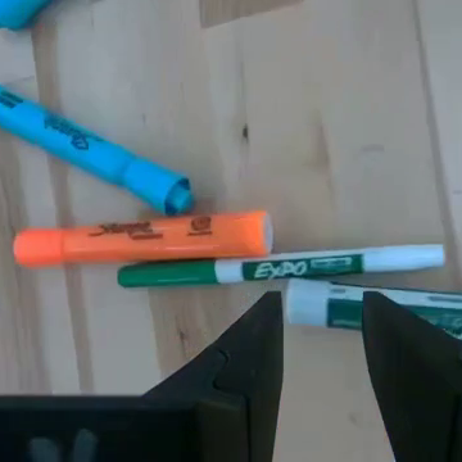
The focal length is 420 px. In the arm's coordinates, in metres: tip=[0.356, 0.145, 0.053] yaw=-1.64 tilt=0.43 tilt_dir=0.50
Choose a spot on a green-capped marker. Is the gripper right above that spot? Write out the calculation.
Green-capped marker: pixel (454, 315)
Spot straight below the gripper: (341, 282)
Error right in the image ≈ 0.040 m
Error up in the image ≈ -0.010 m
Image right, in the arm's axes = (cos(yaw), sin(yaw)) = (cos(-1.64), sin(-1.64)) = (-0.069, -0.998)
Image up, in the arm's axes = (-sin(yaw), cos(yaw)) = (0.998, -0.069)
Move = error right · image right + error up · image up = 0.040 · (-0.069, -0.998) + (-0.010) · (0.998, -0.069) = (-0.013, -0.039) m
New position = tip + move = (0.356, 0.145) + (-0.013, -0.039) = (0.343, 0.106) m
Distance to move = √((-0.013)² + (-0.039)²) = 0.041 m
Lined up (within 0.02 m)? 0.041 ≥ 0.02, so no
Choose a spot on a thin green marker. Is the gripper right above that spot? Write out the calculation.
Thin green marker: pixel (281, 268)
Spot straight below the gripper: (341, 282)
Error right in the image ≈ -0.024 m
Error up in the image ≈ 0.004 m
Image right, in the arm's axes = (cos(yaw), sin(yaw)) = (cos(-1.64), sin(-1.64)) = (-0.069, -0.998)
Image up, in the arm's axes = (-sin(yaw), cos(yaw)) = (0.998, -0.069)
Move = error right · image right + error up · image up = -0.024 · (-0.069, -0.998) + 0.004 · (0.998, -0.069) = (0.006, 0.024) m
New position = tip + move = (0.356, 0.145) + (0.006, 0.024) = (0.362, 0.169) m
Distance to move = √(0.006² + 0.024²) = 0.025 m
Lined up (within 0.02 m)? 0.025 ≥ 0.02, so no
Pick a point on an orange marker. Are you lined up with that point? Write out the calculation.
Orange marker: pixel (144, 240)
Spot straight below the gripper: (341, 282)
Error right in the image ≈ -0.081 m
Error up in the image ≈ 0.015 m
Image right, in the arm's axes = (cos(yaw), sin(yaw)) = (cos(-1.64), sin(-1.64)) = (-0.069, -0.998)
Image up, in the arm's axes = (-sin(yaw), cos(yaw)) = (0.998, -0.069)
Move = error right · image right + error up · image up = -0.081 · (-0.069, -0.998) + 0.015 · (0.998, -0.069) = (0.021, 0.080) m
New position = tip + move = (0.356, 0.145) + (0.021, 0.080) = (0.377, 0.225) m
Distance to move = √(0.021² + 0.080²) = 0.083 m
Lined up (within 0.02 m)? 0.083 ≥ 0.02, so no
